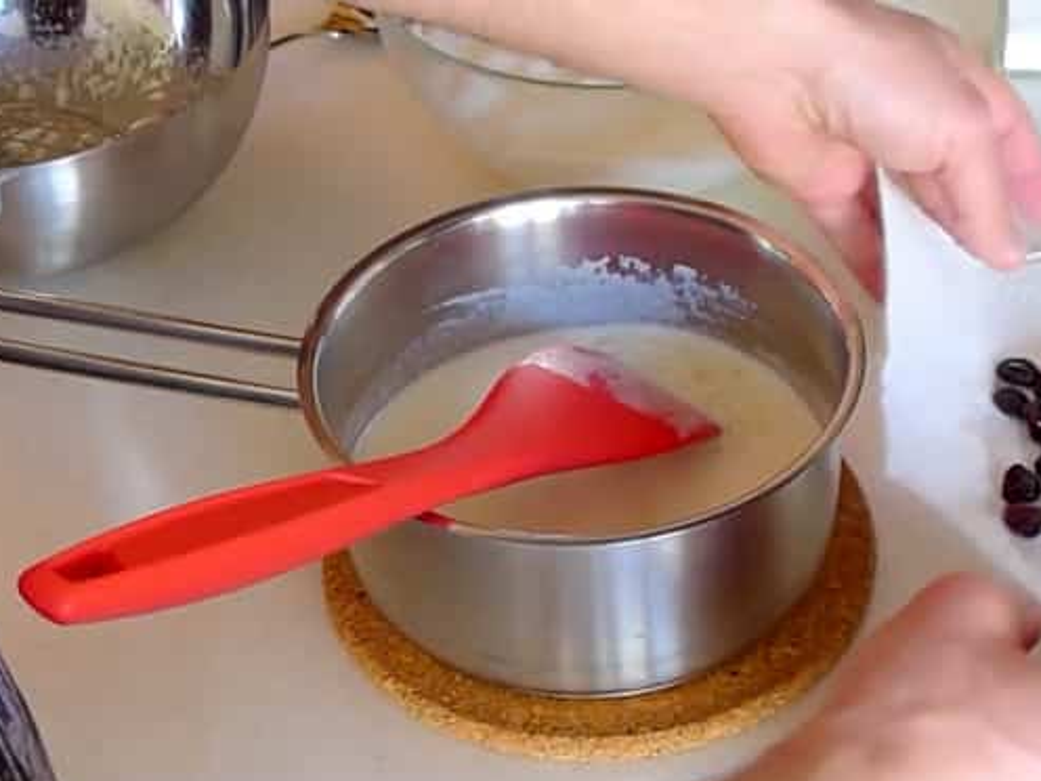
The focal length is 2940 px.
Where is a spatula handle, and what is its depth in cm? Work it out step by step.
Pixel: (225, 542)
Opposite edges: (24, 597), (490, 479)
Apparent size = √((490 − 24)² + (597 − 479)²) = 481 px
True size ≈ 15.0 cm
Distance from the camera = focal length × true size / apparent size = 2940 × 15.0 / 481 = 91.7 cm
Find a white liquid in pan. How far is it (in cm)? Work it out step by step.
Pixel: (634, 483)
Opposite edges: (362, 437), (819, 429)
Apparent size = √((819 − 362)² + (437 − 429)²) = 457 px
True size ≈ 16.7 cm
Distance from the camera = focal length × true size / apparent size = 2940 × 16.7 / 457 = 107.4 cm
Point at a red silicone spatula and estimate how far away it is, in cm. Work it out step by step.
Pixel: (374, 492)
Opposite edges: (28, 599), (664, 391)
Apparent size = √((664 − 28)² + (599 − 391)²) = 669 px
True size ≈ 21.4 cm
Distance from the camera = focal length × true size / apparent size = 2940 × 21.4 / 669 = 94.0 cm
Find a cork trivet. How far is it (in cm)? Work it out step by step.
Pixel: (626, 714)
Opposite edges: (378, 685), (857, 630)
Apparent size = √((857 − 378)² + (685 − 630)²) = 482 px
True size ≈ 16.2 cm
Distance from the camera = focal length × true size / apparent size = 2940 × 16.2 / 482 = 98.8 cm
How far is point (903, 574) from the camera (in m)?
1.04
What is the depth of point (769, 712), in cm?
98.7
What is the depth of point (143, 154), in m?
1.15
